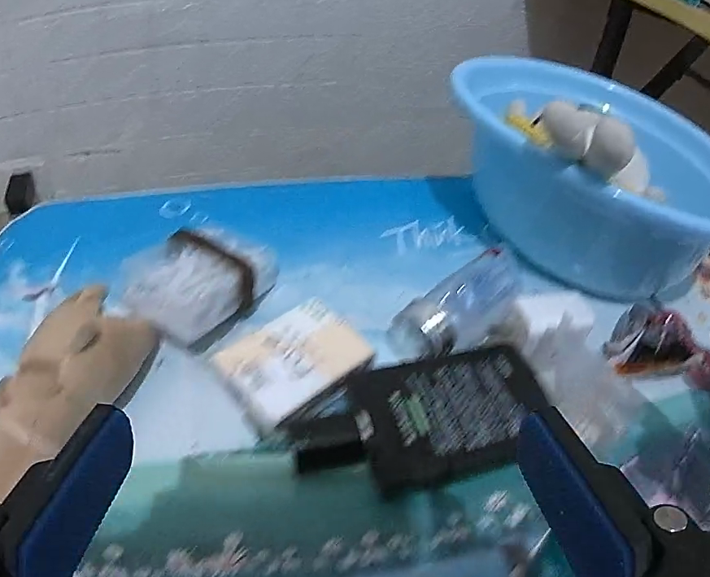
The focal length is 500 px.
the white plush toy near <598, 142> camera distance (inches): 8.3
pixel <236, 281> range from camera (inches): 9.5
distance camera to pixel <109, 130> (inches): 26.9
